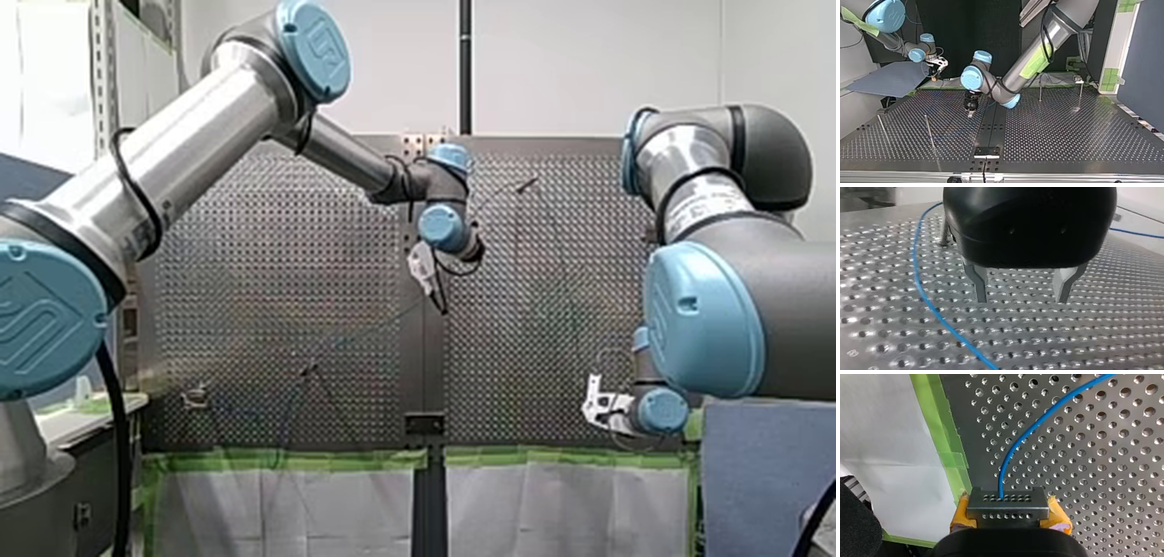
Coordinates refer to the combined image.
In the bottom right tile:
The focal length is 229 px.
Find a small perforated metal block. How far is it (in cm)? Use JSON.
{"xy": [1008, 502], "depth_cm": 11.6}
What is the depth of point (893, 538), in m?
0.548
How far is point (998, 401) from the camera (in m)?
0.248
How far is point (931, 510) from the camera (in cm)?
42.0
